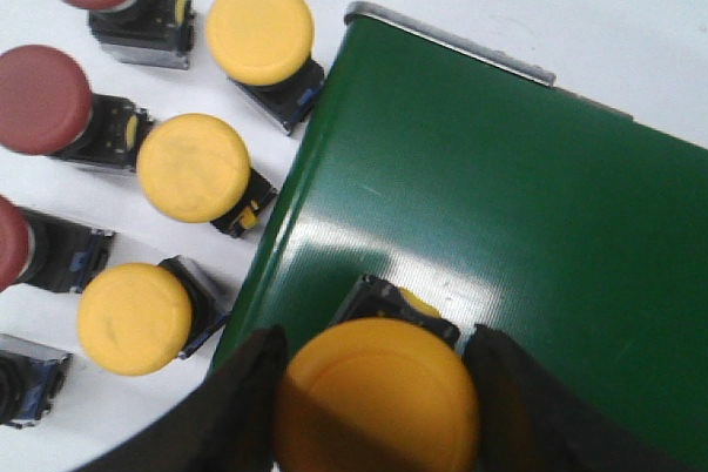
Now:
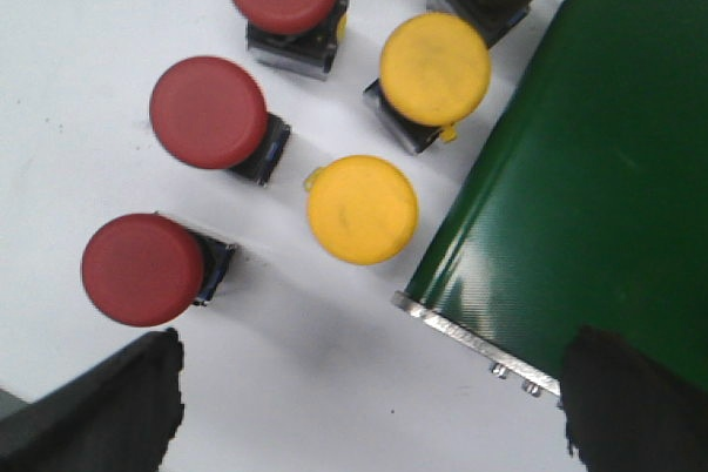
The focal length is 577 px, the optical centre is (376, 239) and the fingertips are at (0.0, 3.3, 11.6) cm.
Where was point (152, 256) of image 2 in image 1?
out of view
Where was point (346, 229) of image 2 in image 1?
[114, 342]
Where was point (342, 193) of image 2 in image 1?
[106, 307]
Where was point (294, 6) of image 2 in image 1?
[42, 130]
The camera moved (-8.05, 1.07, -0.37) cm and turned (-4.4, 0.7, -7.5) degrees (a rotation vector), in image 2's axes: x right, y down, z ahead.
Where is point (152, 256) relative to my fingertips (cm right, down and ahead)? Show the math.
Match in image 1: out of view, so can't triangulate
Depth by eye ≈ 19.2 cm
Right of the camera = (x − centre x) × depth / focal length = (152 − 376) × 19.2 / 577 = -7.5 cm
Down from the camera = (y − centre y) × depth / focal length = (256 − 239) × 19.2 / 577 = 0.6 cm
Offset = (right, down, depth) − fingertips = (-7.5, 0.6, 19.2) − (0.0, 3.3, 11.6) = (-7.5, -2.7, 7.6) cm
Between the fingers? no
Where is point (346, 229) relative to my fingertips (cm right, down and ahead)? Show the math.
Match in image 1: (114, 342)
Lens distortion: small
With the camera's turn undone = (114, 342) rotated by (4.4, -0.7, 7.5) degrees = (99, 262)
Parallax in x = 99 − 346 = -247 px
Pixels from centre = 99 − 376 = -277 px
Depth = (focal length × move right − pixels from centre × move ahead) / parallax = (577 × (-8.05) − (-277) × (-0.37)) / (-247) = (-4644.85 − 102.49) / (-247) = -4747.34 / (-247) = 19.2 cm
Right of the camera = (x − centre x) × depth / focal length = (346 − 376) × 19.2 / 577 = -1.0 cm
Down from the camera = (y − centre y) × depth / focal length = (229 − 239) × 19.2 / 577 = -0.3 cm
Offset = (right, down, depth) − fingertips = (-1.0, -0.3, 19.2) − (0.0, 3.3, 11.6) = (-1.0, -3.6, 7.6) cm
Between the fingers? no
